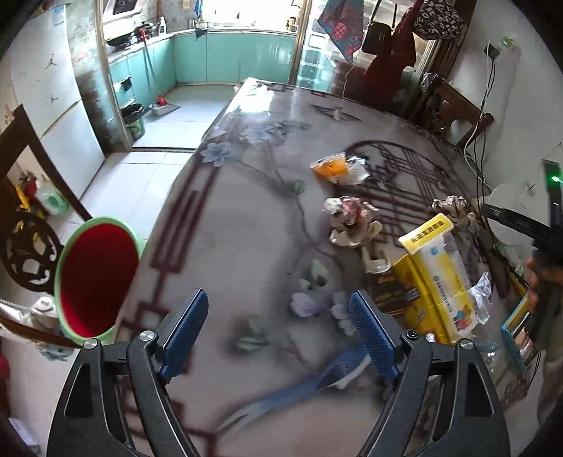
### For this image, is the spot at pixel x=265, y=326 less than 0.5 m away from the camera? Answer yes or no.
Yes.

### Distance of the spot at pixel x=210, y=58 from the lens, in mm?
About 1807 mm.

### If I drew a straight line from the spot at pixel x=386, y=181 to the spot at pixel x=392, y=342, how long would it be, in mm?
About 358 mm.

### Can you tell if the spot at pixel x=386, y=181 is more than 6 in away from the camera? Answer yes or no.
Yes.

